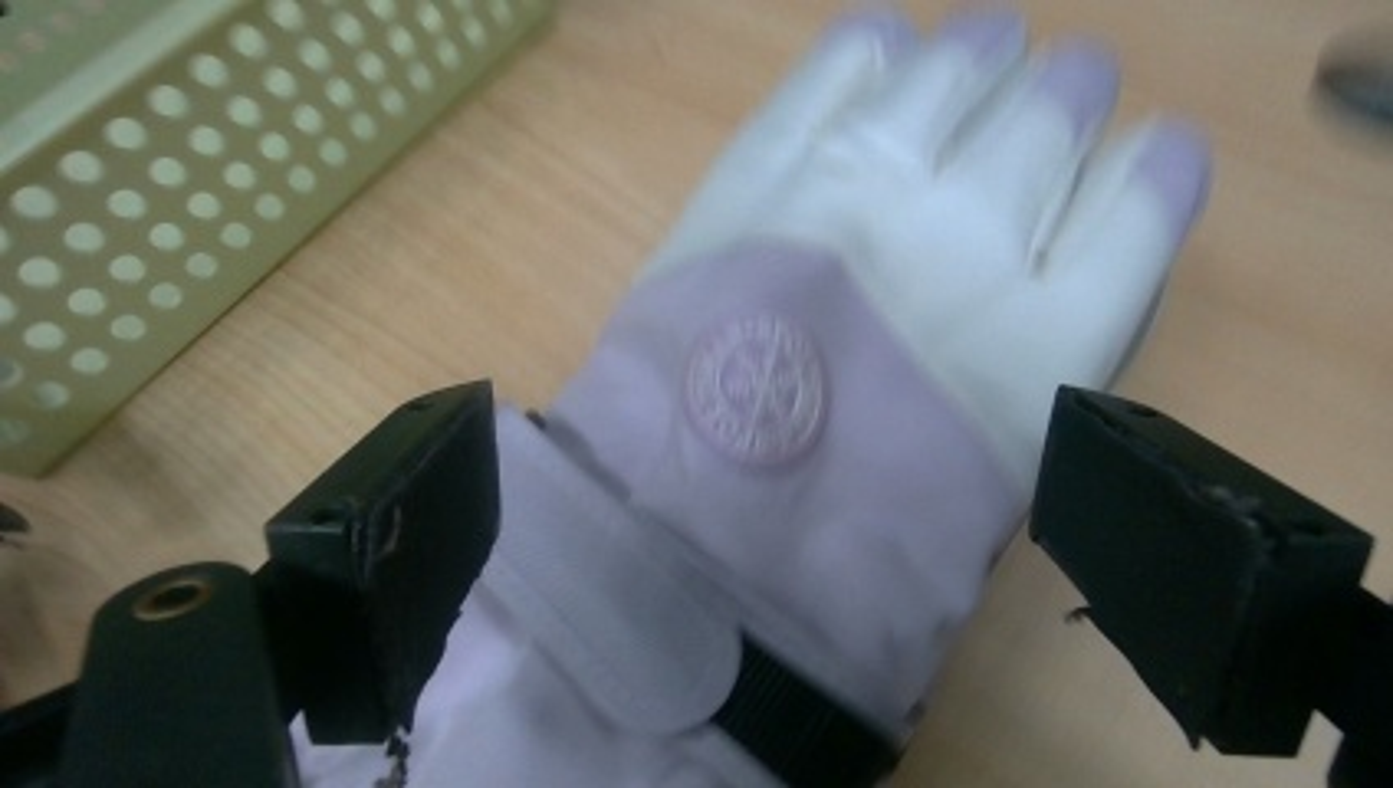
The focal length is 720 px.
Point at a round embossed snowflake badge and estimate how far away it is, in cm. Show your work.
Position in the image: (757, 385)
Endpoints: (757, 316), (757, 464)
Apparent span = 464 − 316 = 148 px
True span ≈ 2.9 cm
Depth = focal length × true span ÷ apparent span = 720 × 2.9 ÷ 148 = 14.1 cm
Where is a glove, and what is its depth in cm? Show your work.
Position in the image: (770, 477)
Endpoints: (607, 330), (997, 554)
Apparent span = √((997 − 607)² + (554 − 330)²) = 450 px
True span ≈ 8.9 cm
Depth = focal length × true span ÷ apparent span = 720 × 8.9 ÷ 450 = 14.2 cm
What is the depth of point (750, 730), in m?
0.114
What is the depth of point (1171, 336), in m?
0.206
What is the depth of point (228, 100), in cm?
22.1
